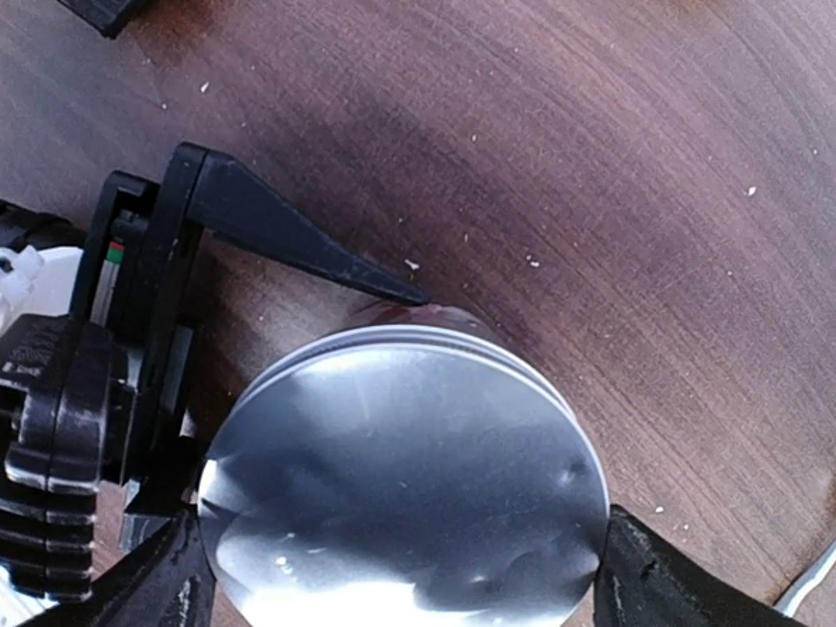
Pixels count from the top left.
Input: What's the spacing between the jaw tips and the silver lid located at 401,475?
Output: 2.2 centimeters.
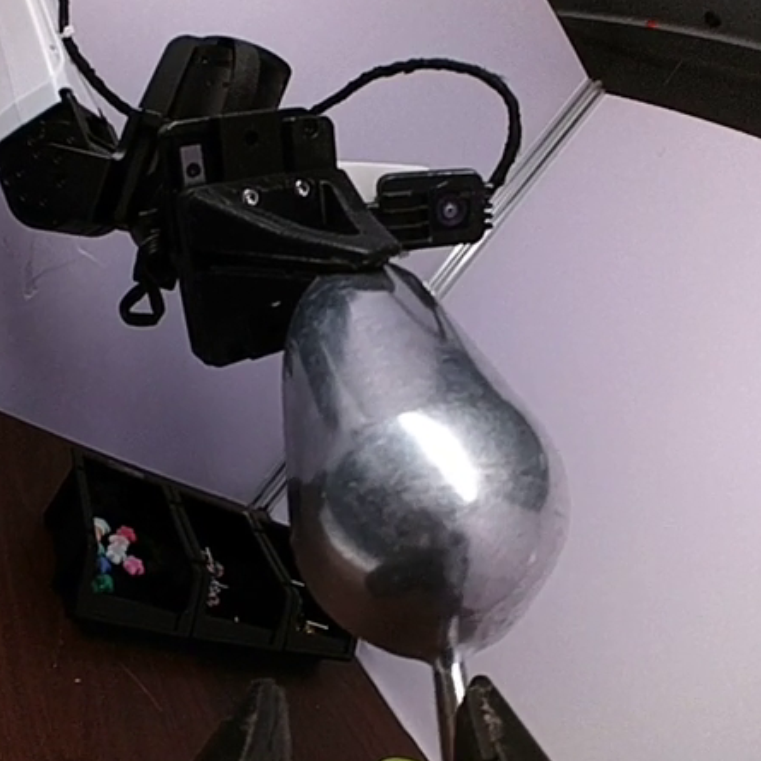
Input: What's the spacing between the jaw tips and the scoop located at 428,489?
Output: 4.1 centimeters.
